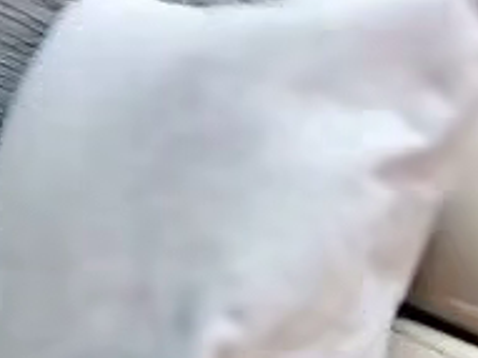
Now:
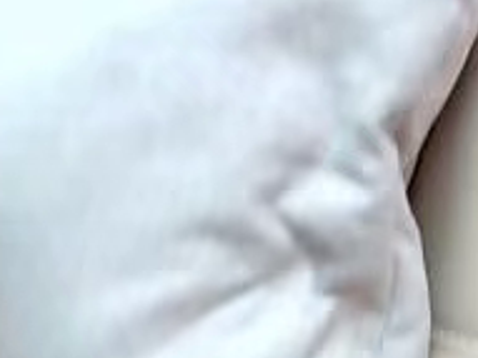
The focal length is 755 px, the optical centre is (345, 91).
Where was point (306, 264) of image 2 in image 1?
out of view
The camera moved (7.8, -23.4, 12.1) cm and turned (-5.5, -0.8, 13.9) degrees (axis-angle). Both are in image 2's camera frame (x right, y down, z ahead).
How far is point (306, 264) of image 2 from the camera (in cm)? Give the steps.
In image 1: out of view, so can't triangulate
Depth by eye ≈ 27.8 cm
